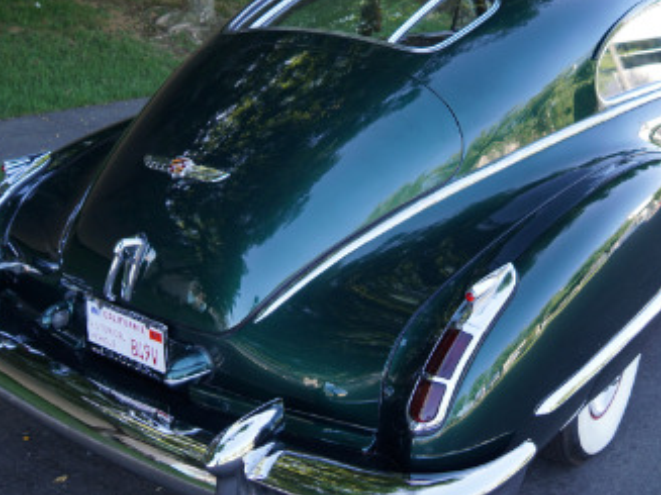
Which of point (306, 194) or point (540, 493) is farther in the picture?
point (540, 493)

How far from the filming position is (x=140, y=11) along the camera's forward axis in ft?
34.9

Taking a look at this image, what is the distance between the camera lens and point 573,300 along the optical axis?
97.8 inches

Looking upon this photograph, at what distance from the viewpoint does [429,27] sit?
3158 mm

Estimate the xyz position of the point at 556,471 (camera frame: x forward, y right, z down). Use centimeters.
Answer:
(318, 83, 82)

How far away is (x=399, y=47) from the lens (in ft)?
9.56

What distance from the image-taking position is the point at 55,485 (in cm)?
300

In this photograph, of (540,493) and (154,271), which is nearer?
(154,271)

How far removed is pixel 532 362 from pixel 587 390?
14.3 inches

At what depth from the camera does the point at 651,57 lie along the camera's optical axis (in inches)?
142

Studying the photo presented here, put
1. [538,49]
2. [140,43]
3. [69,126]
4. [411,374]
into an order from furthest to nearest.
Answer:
[140,43]
[69,126]
[538,49]
[411,374]

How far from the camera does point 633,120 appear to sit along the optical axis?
132 inches

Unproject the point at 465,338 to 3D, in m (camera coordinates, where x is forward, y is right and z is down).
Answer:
(2.27, 0.35, 0.24)

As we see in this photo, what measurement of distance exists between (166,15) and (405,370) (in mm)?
8731

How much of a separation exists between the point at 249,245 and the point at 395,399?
23.6 inches

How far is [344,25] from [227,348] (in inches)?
56.7

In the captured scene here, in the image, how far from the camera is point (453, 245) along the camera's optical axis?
8.46ft

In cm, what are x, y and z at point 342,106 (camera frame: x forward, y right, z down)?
(276, 4, -44)

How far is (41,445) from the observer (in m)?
3.23

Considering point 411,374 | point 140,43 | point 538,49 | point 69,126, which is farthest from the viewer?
point 140,43

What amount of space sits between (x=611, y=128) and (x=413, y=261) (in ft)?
3.76

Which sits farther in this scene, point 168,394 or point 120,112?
point 120,112

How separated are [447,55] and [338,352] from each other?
110 cm
